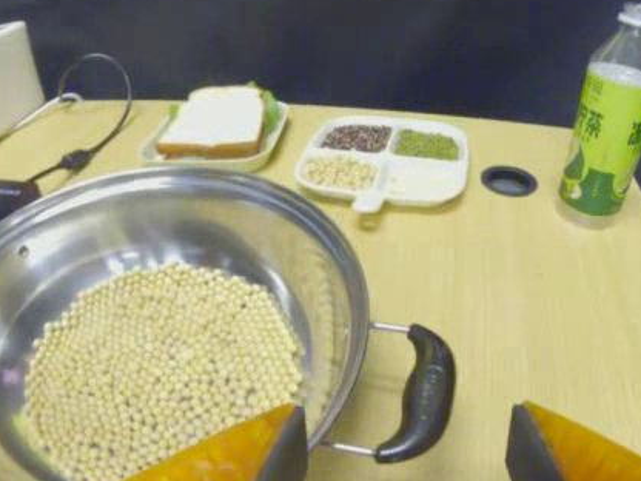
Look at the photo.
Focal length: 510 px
The distance from the green bottle seen at <609, 121> to the point at <282, 457> is 35.5 cm.
The vector from the point at <436, 97> to the point at <258, 110> has a length of 29.8 cm.
In this photo, of the point at <258, 110> and the green bottle seen at <609, 121>, the one closer to the camera is the green bottle seen at <609, 121>.
Judging by eye, the point at <435, 224> is 41.0 cm from the camera.
In camera coordinates, the point at <70, 319> has a depth of 30.3 cm.
As for the point at <558, 310> and the point at <333, 247>, the farther away is the point at <558, 310>.
The scene depth at the point at <436, 97> is 69.5 cm.
